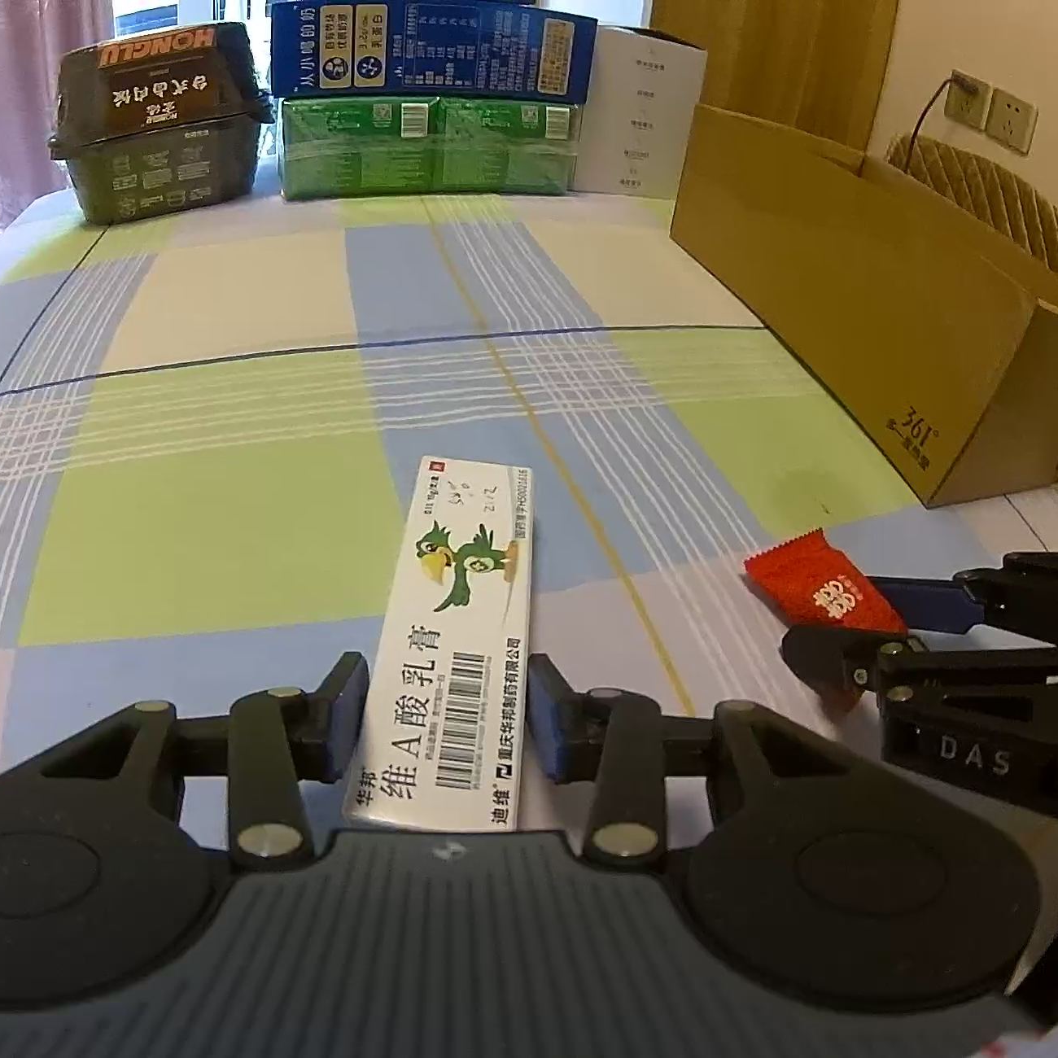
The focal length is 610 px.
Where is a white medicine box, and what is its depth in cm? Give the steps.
Position in the image: (453, 650)
Opposite edges: (380, 638), (527, 654)
Size in pixels = sqrt((527 - 380)^2 + (654 - 638)^2) = 148 px
Actual size: about 3.6 cm
Depth = focal length * actual size / size in pixels = 610 * 3.6 / 148 = 14.8 cm
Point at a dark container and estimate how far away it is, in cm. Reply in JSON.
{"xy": [160, 123], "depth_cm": 37.8}
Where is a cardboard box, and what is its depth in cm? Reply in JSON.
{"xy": [921, 424], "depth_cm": 24.6}
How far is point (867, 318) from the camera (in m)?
0.271
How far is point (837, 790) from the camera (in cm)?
6.0
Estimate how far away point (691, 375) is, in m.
0.315
